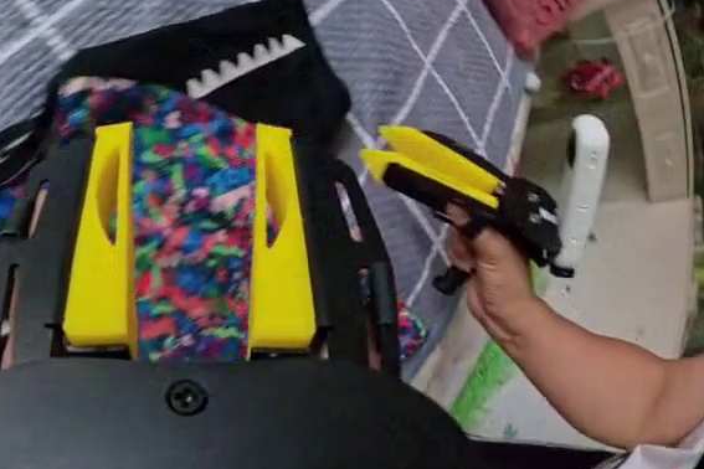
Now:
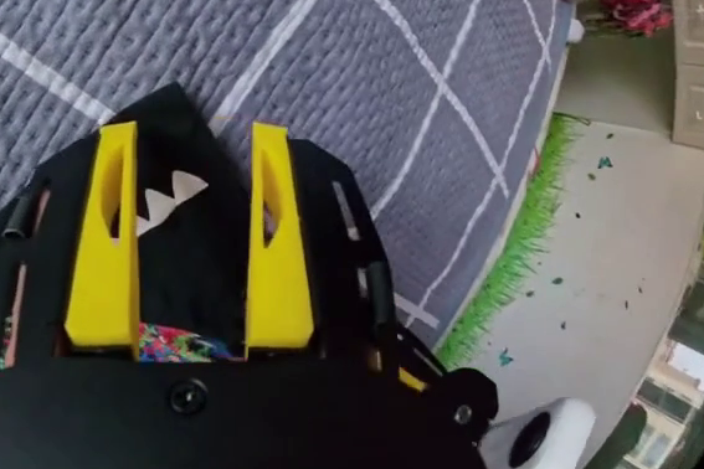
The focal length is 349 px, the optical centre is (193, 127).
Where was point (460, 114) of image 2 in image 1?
[441, 88]
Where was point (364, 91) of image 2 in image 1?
[381, 43]
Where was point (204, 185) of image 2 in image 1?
[302, 49]
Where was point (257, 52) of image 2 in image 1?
[327, 3]
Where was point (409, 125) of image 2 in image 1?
[410, 77]
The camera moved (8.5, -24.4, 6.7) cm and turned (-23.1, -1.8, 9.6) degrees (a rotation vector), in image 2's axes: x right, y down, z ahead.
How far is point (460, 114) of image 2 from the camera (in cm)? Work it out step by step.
Same point in image 1: (441, 88)
Lens distortion: too large to triangulate
Depth: about 25.7 cm
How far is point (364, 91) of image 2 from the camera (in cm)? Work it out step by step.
Same point in image 1: (381, 43)
Lens distortion: too large to triangulate
Depth: about 22.0 cm
